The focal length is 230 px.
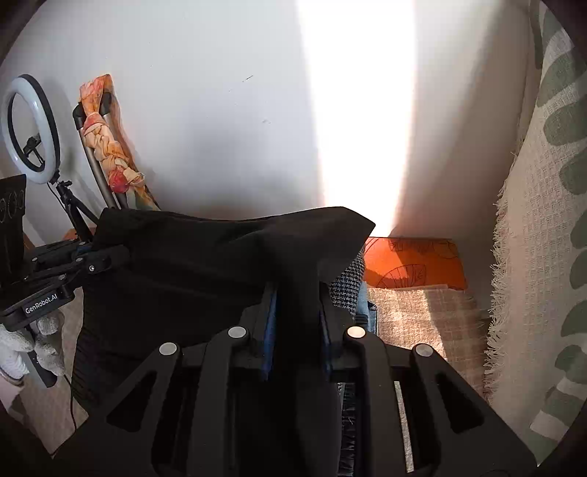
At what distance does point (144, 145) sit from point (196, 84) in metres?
0.126

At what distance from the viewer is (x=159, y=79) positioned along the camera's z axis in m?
0.174

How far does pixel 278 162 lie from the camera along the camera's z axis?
242mm

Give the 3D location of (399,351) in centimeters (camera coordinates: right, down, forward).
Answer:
(3.8, 4.3, 6.7)

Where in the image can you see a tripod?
(31, 124)

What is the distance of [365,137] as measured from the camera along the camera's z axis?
20.0 centimetres

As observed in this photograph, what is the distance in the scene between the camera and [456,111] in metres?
0.152

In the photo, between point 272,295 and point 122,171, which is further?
point 122,171

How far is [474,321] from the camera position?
19.1 centimetres

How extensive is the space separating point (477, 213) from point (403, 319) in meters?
0.173

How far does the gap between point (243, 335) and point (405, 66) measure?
0.223 m

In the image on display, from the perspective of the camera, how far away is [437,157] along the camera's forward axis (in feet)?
0.637

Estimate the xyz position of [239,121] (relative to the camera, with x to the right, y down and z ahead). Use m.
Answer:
(-0.056, -0.115, 0.210)

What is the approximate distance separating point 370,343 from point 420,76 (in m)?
0.209

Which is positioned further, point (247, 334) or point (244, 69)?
point (244, 69)

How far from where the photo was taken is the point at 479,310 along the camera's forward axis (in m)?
0.200

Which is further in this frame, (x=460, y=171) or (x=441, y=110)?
(x=460, y=171)

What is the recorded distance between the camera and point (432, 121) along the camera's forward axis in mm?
169

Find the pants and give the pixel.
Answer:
(191, 271)

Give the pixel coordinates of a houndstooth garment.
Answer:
(345, 286)
